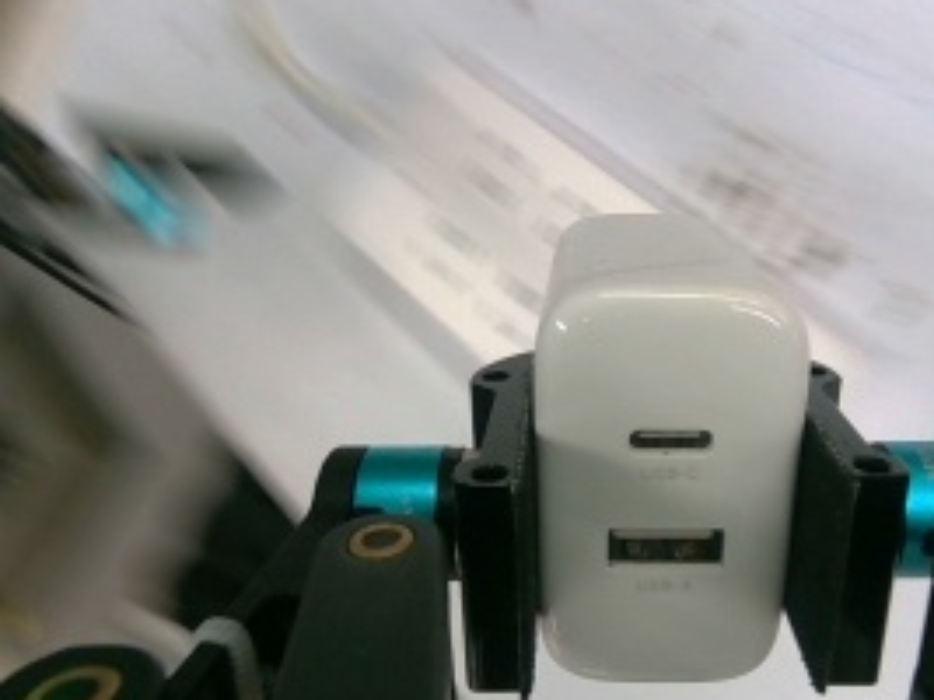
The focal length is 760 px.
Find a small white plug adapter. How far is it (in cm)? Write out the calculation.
Position in the image: (669, 348)
Endpoints: (540, 448), (799, 448)
Apparent size = 799 - 540 = 259 px
True size ≈ 3.0 cm
Depth = focal length · true size / apparent size = 760 · 3.0 / 259 = 8.8 cm
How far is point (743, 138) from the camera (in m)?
0.289
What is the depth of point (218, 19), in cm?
40.8
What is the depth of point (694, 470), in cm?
8.9
